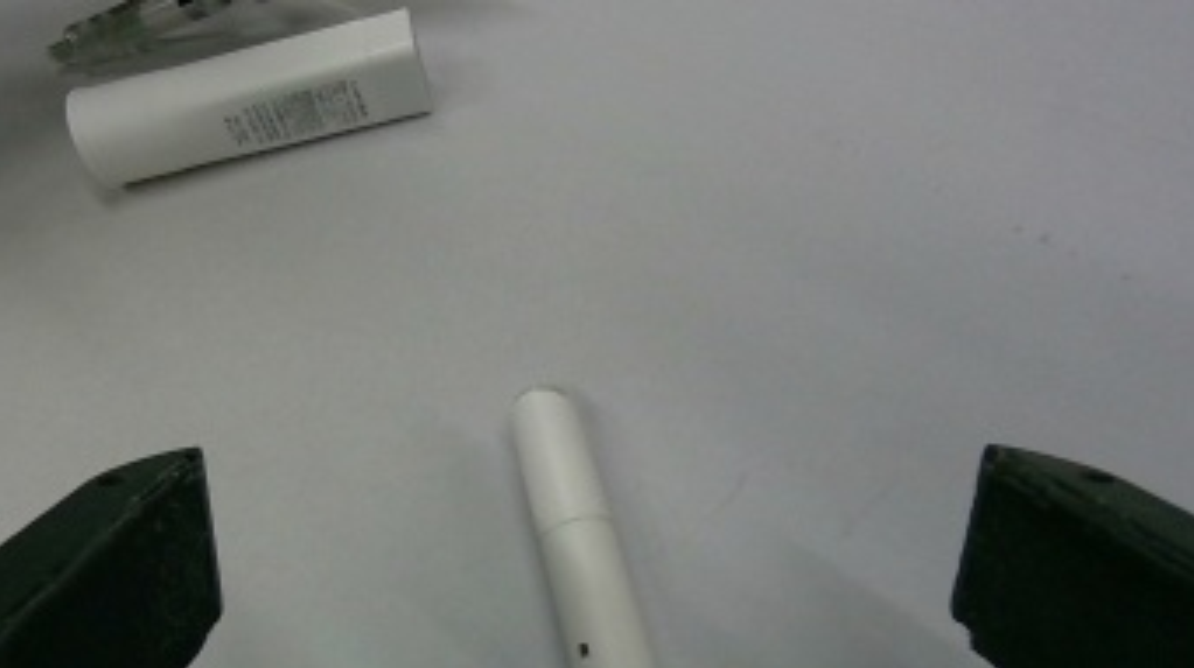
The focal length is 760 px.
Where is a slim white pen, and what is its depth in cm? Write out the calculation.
Location: (597, 613)
Opposite edges: (557, 632), (638, 608)
Apparent size = sqrt((638 - 557)^2 + (632 - 608)^2) = 84 px
True size ≈ 1.3 cm
Depth = focal length * true size / apparent size = 760 * 1.3 / 84 = 11.8 cm
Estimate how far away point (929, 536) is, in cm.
12.3
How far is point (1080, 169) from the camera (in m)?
0.155
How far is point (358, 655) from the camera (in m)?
0.128
